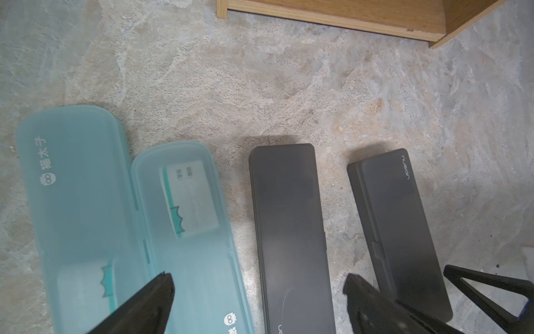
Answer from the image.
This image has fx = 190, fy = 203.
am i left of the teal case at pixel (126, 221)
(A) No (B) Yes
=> (A) No
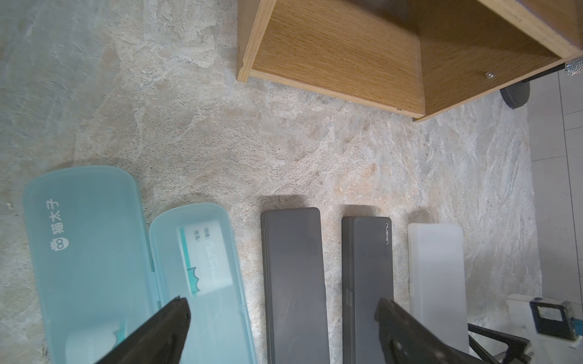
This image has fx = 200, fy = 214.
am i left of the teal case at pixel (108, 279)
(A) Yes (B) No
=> (B) No
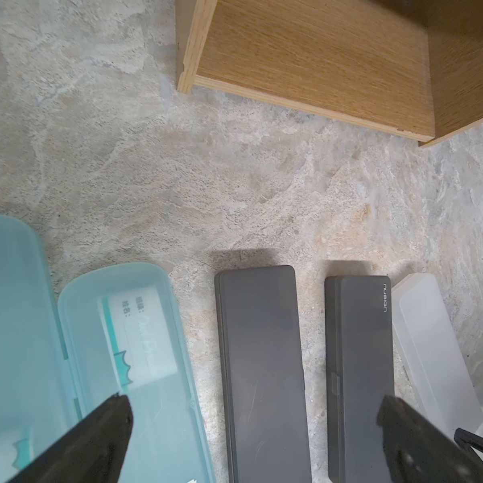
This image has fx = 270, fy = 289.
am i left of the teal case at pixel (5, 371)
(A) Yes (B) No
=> (B) No
